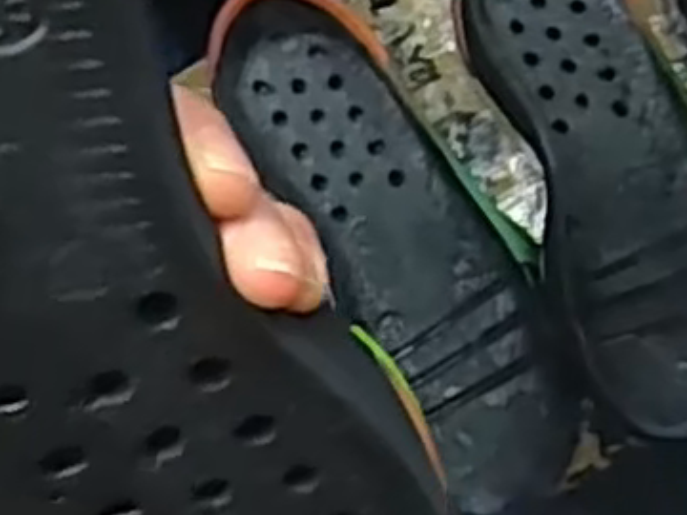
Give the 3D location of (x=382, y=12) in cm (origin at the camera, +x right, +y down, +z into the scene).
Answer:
(1.8, -11.1, 58.6)

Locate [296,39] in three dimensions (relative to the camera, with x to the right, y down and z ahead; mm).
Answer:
(-19, -94, 564)

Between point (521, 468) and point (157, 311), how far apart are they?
0.336m

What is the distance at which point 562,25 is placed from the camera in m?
0.539

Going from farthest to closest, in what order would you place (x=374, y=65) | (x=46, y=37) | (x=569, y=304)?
(x=374, y=65), (x=569, y=304), (x=46, y=37)

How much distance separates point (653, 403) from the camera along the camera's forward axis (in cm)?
50.3

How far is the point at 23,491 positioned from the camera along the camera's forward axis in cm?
23.8

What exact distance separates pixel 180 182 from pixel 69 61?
0.080 ft

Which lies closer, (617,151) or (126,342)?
(126,342)

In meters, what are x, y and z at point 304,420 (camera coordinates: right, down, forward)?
(-0.007, 0.031, 0.247)

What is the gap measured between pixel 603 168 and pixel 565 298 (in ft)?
0.207

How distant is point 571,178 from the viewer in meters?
0.519

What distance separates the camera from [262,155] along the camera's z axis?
0.560m

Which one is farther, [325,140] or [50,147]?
[325,140]

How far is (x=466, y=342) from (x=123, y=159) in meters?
0.353

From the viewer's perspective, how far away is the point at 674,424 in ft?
1.621

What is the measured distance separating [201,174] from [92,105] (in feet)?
0.063

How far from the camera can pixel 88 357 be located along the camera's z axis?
228 millimetres

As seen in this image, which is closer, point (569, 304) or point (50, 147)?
point (50, 147)

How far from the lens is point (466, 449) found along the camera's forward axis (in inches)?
21.19

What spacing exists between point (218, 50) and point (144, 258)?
33.6 centimetres

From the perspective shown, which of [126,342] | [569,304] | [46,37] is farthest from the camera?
[569,304]

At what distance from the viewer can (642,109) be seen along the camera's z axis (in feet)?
1.750
